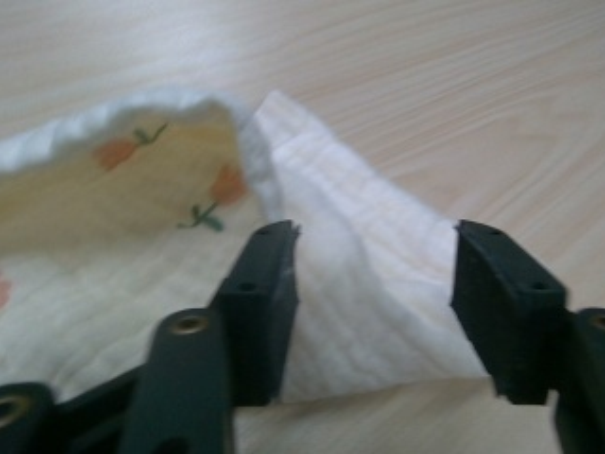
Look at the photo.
Is point (282, 53) nearer the camera than point (365, 426), or is it the reverse? Format: JSON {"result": "point (365, 426)"}
Check whether the distance from the camera to point (80, 288) exceeds 200 mm. Format: JSON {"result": false}
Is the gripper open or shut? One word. Open
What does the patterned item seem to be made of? It seems to be made of soft, quilted or crinkled fabric.
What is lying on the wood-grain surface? A white cloth with a floral print
How far from the camera would you say point (362, 40) is (mm)? Format: JSON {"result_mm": 240}
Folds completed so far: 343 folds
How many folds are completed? 343 folds
Work out how far the cloth at (352, 284) is from the camera's viewpoint. In mm, please. Format: JSON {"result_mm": 135}
